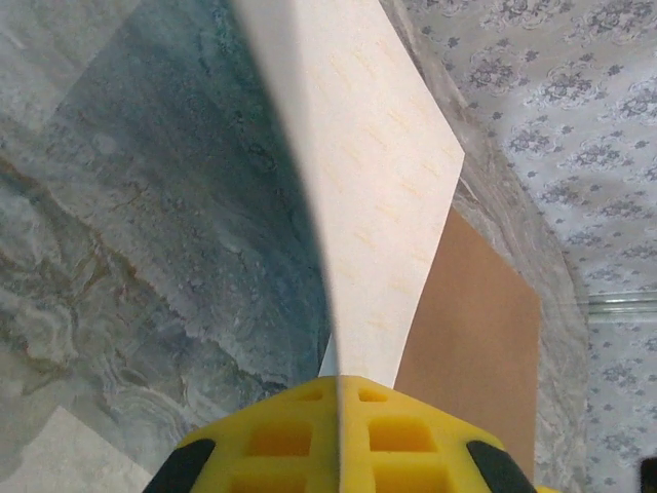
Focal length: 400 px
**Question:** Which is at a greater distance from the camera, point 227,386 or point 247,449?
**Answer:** Point 227,386

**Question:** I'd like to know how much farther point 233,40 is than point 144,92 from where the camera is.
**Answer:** ~4.6 centimeters

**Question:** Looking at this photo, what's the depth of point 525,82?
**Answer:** ~46.9 centimeters

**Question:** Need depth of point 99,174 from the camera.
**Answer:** ~19.3 centimeters

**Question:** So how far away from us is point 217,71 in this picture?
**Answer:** ~24.8 centimeters

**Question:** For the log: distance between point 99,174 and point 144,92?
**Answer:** ~5.3 centimeters

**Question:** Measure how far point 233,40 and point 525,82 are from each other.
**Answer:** ~36.2 centimeters

